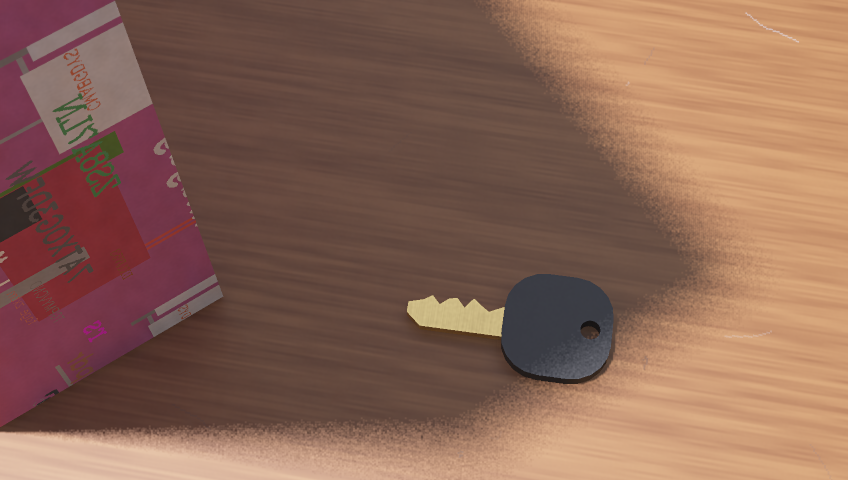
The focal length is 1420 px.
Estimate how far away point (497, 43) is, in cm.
31.6
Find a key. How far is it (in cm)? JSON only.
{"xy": [534, 326], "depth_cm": 28.4}
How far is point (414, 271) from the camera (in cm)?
29.3
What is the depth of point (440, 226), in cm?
29.7
